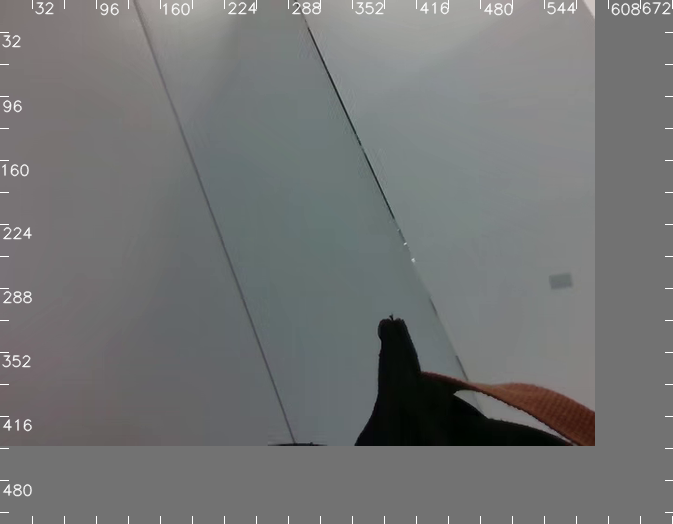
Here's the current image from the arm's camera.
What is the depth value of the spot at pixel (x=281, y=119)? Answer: Approximately 94.3 cm.
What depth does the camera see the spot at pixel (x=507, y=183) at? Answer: Looks like 90.1 cm.
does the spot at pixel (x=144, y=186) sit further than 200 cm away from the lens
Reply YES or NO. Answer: NO.
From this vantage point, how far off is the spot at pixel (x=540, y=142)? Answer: I'd estimate 87.2 cm.
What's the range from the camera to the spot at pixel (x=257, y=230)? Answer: The depth is 80.2 cm.
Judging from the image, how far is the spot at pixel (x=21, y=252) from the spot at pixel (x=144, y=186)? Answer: Close to 17.5 cm.
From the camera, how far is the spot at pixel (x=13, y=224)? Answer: Around 57.1 cm.
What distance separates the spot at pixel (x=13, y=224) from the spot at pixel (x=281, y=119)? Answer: About 48.7 cm, straight-line.
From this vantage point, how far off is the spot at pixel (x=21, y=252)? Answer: That's 56.6 cm.
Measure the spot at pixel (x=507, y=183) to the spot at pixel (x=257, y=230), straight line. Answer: It comes to 40.8 cm.
